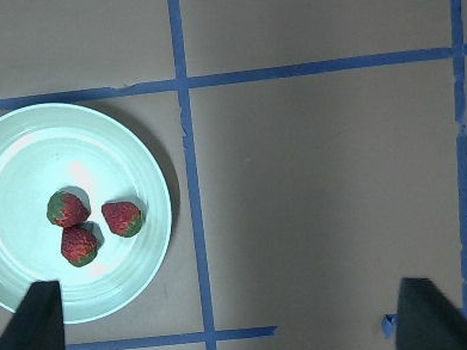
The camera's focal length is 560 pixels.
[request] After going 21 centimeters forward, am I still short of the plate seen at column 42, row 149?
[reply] yep
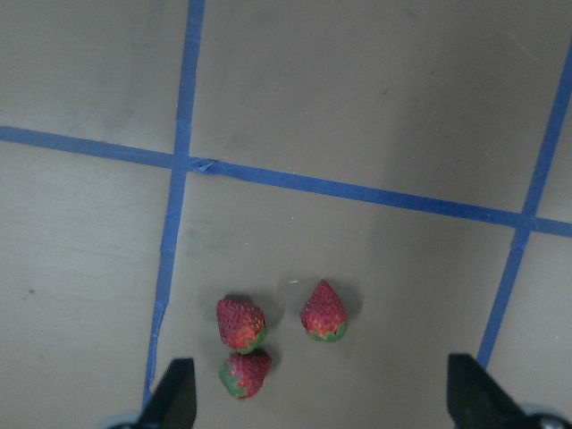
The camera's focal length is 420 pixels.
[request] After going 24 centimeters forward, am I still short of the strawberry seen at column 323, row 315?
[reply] nope
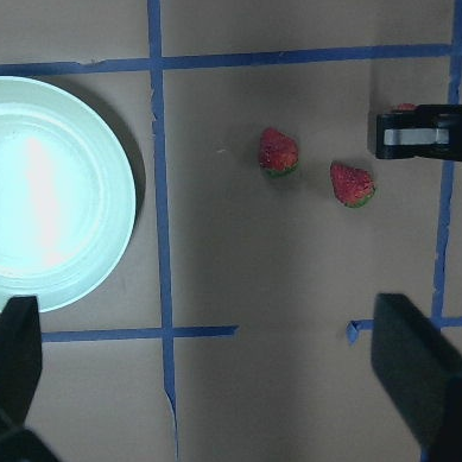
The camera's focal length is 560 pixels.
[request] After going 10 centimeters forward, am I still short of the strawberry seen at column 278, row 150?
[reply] yep
